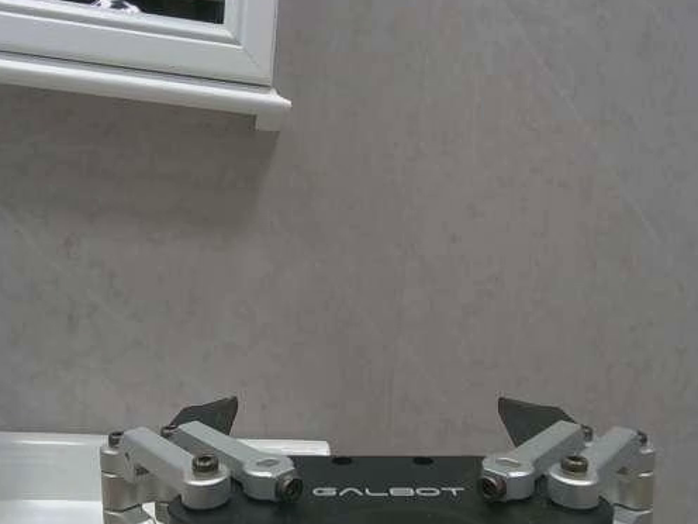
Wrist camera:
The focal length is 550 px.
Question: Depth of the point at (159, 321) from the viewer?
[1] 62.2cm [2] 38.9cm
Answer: [1] 62.2cm

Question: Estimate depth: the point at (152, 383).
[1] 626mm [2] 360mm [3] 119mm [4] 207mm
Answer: [1] 626mm

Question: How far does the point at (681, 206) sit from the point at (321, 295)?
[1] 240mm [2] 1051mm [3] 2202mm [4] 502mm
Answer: [4] 502mm

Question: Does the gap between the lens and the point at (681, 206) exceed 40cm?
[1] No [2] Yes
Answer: [2] Yes

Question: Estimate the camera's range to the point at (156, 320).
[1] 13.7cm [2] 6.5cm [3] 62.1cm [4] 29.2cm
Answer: [3] 62.1cm

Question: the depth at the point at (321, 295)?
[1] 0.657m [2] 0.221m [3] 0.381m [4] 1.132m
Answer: [1] 0.657m

